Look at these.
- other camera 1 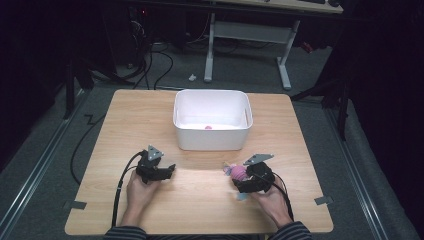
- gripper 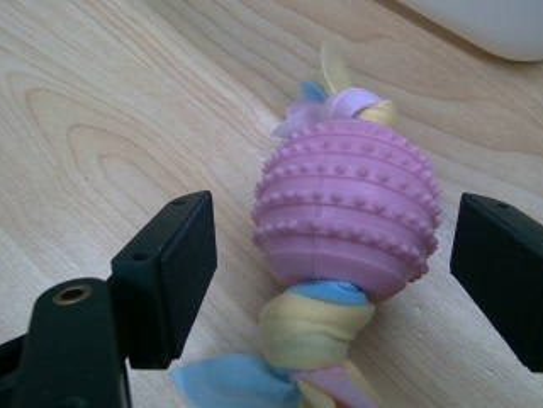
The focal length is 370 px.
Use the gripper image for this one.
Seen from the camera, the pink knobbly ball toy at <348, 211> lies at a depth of 89 mm.
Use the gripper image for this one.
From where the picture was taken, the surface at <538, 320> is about 65 mm away.
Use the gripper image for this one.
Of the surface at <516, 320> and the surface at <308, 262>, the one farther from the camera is the surface at <308, 262>.
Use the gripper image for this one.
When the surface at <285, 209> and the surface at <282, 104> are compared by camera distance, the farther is the surface at <282, 104>.
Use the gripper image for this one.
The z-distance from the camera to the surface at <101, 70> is 177 mm.
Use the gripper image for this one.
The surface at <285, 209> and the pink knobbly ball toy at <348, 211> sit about 16 mm from each other.
